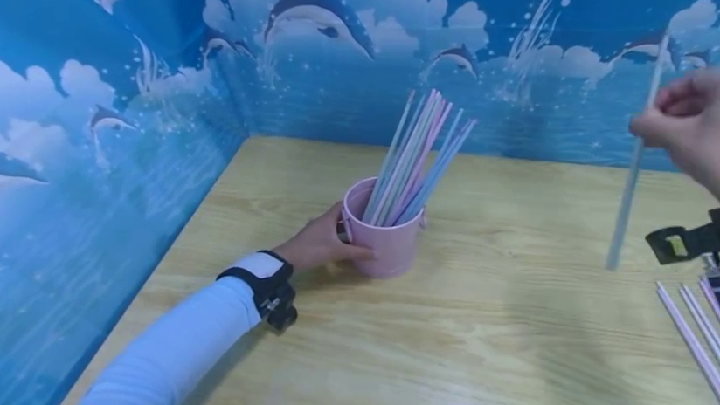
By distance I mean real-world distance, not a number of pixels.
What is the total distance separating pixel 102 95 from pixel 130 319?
29.5 centimetres

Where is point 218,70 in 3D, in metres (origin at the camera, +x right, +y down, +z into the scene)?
(-0.216, -0.224, 0.632)

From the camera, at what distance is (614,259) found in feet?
1.340

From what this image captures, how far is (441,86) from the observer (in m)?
0.604

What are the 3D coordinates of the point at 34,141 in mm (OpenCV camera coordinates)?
(-329, -68, 413)

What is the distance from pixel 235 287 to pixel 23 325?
213mm

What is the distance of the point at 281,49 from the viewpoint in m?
0.608

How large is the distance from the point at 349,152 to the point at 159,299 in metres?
0.442

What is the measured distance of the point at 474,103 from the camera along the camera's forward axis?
0.621 metres

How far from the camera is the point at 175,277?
536 mm

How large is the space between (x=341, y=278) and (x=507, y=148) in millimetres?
368

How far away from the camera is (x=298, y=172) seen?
28.91 inches

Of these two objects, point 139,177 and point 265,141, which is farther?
point 265,141

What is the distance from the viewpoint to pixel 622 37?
501 millimetres

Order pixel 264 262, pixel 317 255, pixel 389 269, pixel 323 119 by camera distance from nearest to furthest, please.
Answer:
pixel 264 262 → pixel 317 255 → pixel 389 269 → pixel 323 119

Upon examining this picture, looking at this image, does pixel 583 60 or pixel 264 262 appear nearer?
pixel 264 262

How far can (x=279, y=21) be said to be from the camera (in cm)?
56.5

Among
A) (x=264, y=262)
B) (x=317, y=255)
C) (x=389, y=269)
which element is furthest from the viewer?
(x=389, y=269)

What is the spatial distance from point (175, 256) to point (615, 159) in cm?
70.1

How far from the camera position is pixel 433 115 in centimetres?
46.3

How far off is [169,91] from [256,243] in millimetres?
257

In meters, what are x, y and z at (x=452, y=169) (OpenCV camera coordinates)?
(0.151, -0.060, 0.688)

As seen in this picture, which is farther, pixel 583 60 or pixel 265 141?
pixel 265 141
